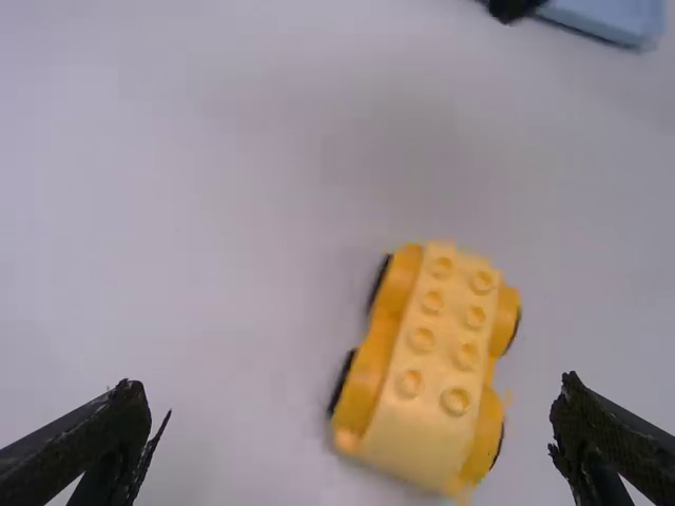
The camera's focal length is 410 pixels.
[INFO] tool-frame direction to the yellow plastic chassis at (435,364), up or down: down
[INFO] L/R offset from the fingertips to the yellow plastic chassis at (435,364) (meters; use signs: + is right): 0.030
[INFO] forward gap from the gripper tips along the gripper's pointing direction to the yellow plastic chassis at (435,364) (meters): 0.040
